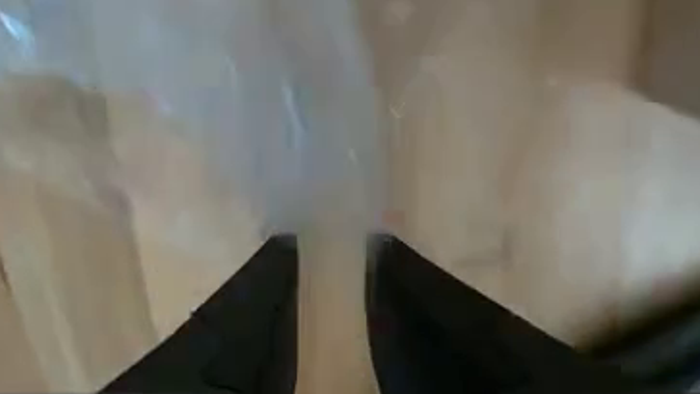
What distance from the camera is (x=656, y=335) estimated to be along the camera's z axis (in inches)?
15.22

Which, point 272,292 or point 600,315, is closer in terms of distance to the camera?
point 272,292

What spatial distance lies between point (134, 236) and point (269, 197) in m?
0.05

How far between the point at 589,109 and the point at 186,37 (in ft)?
0.65

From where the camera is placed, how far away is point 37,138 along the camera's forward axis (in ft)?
0.59

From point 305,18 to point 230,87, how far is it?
35 mm

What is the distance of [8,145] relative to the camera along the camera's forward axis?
0.18 m

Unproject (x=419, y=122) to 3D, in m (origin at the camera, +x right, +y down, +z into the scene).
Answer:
(0.027, -0.030, 0.254)

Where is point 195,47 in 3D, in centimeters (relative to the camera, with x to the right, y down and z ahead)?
(-4.9, -4.8, 19.3)

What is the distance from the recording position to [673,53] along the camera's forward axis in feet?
0.94

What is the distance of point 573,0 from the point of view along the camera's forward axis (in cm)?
26.7

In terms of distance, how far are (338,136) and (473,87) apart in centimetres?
6.4

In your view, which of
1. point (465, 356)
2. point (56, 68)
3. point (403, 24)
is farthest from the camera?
point (403, 24)

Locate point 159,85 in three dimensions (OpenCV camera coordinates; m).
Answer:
(-0.061, -0.035, 0.192)

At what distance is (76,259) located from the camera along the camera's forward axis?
20.5cm

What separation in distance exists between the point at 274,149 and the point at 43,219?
82mm

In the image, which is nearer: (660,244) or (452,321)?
(452,321)

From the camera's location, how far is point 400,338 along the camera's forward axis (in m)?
0.09

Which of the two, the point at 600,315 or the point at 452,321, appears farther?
the point at 600,315

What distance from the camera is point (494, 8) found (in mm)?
248

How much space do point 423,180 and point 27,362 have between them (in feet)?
0.55

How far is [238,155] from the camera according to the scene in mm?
218

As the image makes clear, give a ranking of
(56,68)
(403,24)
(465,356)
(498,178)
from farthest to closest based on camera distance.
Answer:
(498,178)
(403,24)
(56,68)
(465,356)
